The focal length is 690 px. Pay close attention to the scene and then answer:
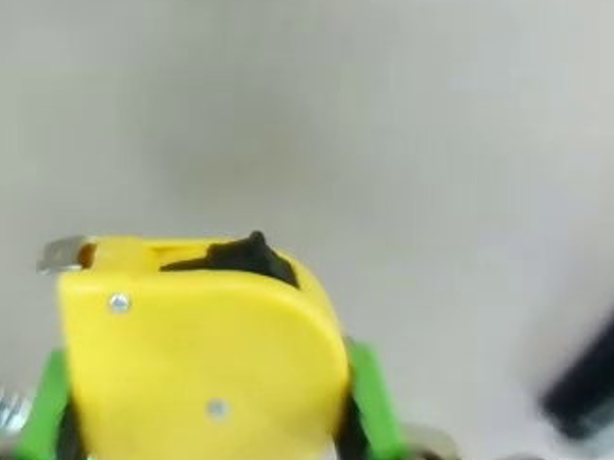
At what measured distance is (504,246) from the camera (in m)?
0.28

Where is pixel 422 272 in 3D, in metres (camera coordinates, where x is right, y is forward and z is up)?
(0.047, 0.278, -0.018)

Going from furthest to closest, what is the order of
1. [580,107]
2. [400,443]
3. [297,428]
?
[580,107] > [297,428] > [400,443]

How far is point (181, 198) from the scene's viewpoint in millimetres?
248

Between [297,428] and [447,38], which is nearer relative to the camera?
[297,428]

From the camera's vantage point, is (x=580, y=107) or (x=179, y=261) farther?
(x=580, y=107)

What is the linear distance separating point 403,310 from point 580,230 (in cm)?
8.3

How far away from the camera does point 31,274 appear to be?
255mm

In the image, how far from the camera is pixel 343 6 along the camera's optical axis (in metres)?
0.22

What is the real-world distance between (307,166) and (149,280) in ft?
0.46

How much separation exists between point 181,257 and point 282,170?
12.9 cm

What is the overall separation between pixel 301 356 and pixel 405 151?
5.65 inches

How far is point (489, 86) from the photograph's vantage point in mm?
244

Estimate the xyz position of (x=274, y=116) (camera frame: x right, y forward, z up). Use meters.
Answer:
(-0.011, 0.238, 0.039)

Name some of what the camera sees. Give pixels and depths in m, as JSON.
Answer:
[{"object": "tape measure", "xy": [204, 364], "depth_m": 0.121}]

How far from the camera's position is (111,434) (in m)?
0.12

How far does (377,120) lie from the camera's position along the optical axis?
24.4 cm

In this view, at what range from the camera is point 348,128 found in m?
0.24
